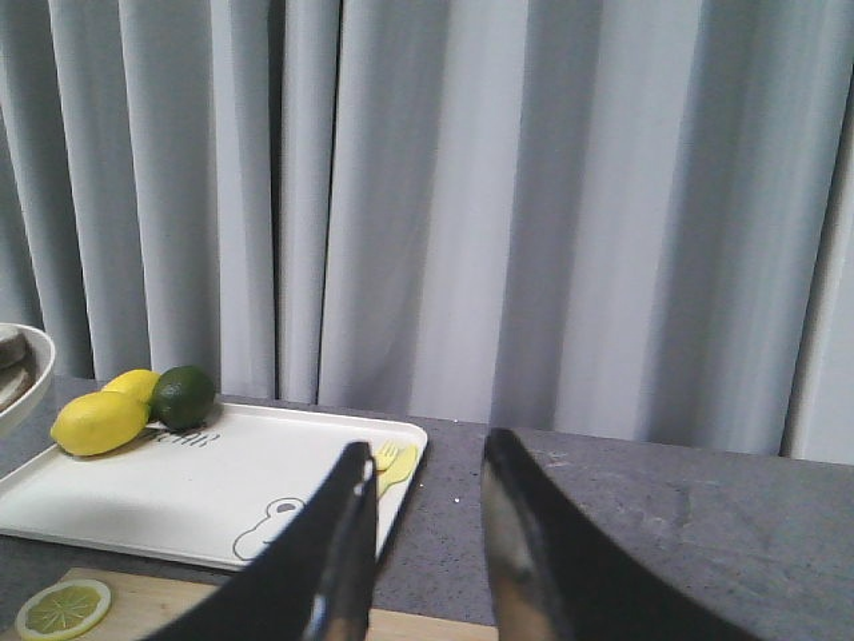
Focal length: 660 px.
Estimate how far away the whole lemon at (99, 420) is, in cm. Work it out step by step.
True size ≈ 5.9 cm
Endpoints: (90, 394), (109, 448)
Apparent size = sqrt((109 - 90)^2 + (448 - 394)^2) = 57 px
Depth = focal length * true size / apparent size = 660 * 5.9 / 57 = 68.3 cm
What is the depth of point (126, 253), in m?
0.85
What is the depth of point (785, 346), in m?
0.70
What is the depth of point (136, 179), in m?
0.78
